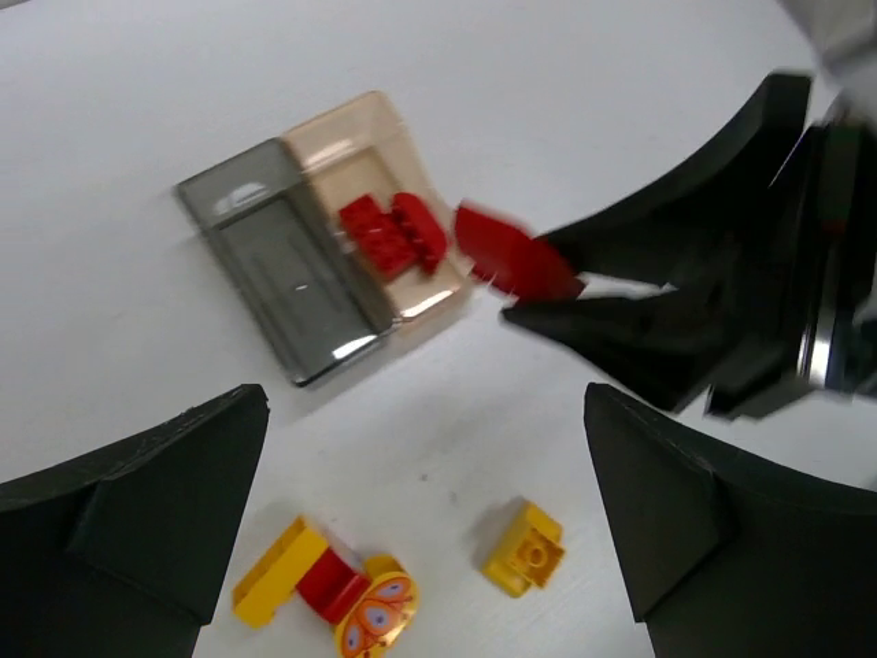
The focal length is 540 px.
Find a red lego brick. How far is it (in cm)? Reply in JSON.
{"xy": [333, 586], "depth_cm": 31.9}
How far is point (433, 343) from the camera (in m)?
0.421
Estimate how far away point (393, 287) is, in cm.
42.3
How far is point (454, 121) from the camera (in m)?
0.465
